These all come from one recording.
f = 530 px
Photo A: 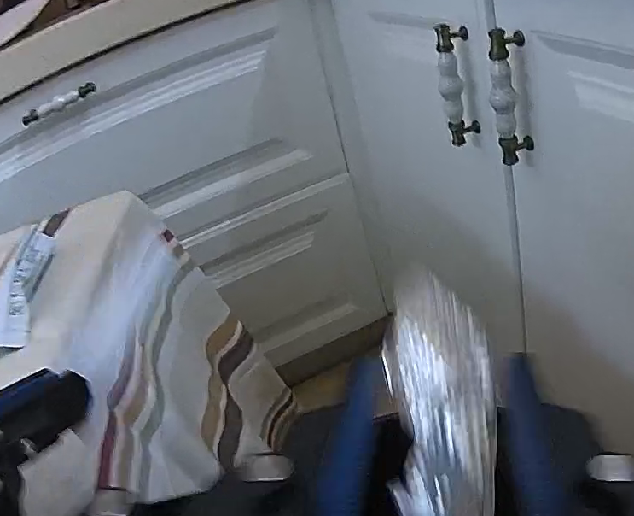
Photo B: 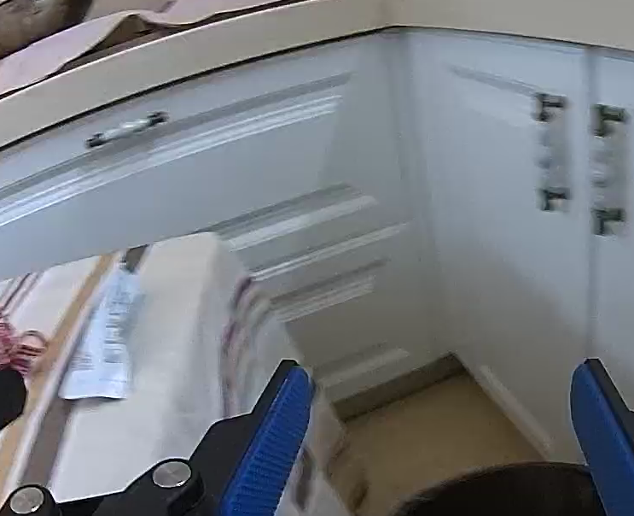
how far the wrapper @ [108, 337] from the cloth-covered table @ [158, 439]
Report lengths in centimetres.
8.9
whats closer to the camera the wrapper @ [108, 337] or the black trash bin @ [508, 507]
wrapper
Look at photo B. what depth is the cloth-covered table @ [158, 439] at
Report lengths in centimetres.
26.4
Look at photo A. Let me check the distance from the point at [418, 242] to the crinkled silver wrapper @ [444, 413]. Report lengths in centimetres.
69.1
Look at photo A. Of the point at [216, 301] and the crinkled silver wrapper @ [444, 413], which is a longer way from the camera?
point at [216, 301]
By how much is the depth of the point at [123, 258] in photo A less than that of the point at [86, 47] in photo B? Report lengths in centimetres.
24.7
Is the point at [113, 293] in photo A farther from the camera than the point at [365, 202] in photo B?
no
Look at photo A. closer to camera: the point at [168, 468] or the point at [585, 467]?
point at [585, 467]
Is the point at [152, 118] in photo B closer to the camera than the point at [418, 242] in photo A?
yes
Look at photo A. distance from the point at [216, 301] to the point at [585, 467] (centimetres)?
54.2
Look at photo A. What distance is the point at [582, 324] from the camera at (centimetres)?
44.5
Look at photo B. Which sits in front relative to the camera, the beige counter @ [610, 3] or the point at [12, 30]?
beige counter @ [610, 3]
